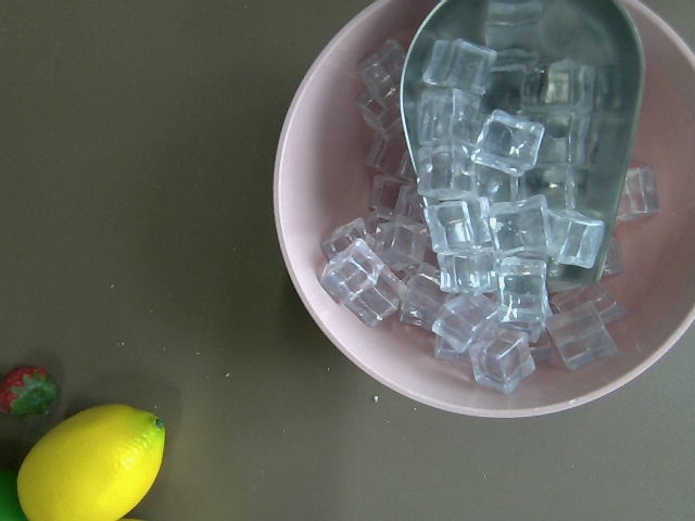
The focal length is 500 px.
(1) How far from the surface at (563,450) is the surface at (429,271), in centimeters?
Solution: Roughly 15.9 cm.
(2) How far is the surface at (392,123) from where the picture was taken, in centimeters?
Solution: 27.5 cm, roughly.
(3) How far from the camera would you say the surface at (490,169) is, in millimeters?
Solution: 232 mm from the camera.
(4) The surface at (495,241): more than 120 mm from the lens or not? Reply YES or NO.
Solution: YES.
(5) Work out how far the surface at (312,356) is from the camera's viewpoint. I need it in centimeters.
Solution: Roughly 33.1 cm.
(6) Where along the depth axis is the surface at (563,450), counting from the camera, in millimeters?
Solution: About 319 mm.
